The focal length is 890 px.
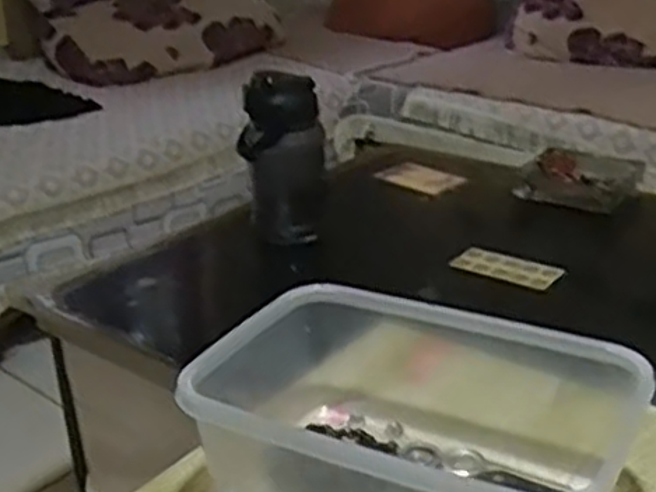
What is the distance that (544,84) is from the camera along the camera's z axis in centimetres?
200.4

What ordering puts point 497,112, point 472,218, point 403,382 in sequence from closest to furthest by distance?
point 403,382, point 472,218, point 497,112

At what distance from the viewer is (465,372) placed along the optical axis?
2.162 feet

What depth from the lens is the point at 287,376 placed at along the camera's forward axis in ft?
2.137

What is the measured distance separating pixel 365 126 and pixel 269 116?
0.989 m

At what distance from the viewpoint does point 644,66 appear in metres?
1.993

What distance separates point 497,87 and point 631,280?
0.626 meters

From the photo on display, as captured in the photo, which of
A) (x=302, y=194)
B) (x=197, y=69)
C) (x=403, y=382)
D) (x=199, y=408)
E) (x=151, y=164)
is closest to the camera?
(x=199, y=408)

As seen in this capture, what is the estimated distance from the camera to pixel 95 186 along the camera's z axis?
1517mm

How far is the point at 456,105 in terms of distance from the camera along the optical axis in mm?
1883

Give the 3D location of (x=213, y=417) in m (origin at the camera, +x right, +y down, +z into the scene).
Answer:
(-0.063, 0.094, 0.487)

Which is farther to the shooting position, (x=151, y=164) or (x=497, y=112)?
(x=497, y=112)

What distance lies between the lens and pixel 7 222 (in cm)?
140.2

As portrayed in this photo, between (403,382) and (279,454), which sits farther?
(403,382)

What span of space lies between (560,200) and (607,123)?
1.900ft

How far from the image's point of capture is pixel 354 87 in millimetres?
2041

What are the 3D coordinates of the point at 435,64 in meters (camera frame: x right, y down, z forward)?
(0.259, -0.435, 2.143)

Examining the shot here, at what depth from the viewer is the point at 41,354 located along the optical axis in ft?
5.063

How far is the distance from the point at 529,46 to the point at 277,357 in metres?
1.650

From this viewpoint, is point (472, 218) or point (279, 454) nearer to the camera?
point (279, 454)

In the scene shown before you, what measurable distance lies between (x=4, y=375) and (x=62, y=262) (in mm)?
215

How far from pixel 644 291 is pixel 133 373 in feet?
5.153

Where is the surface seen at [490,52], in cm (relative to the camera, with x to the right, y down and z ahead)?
(38.7, -46.1, 212.2)
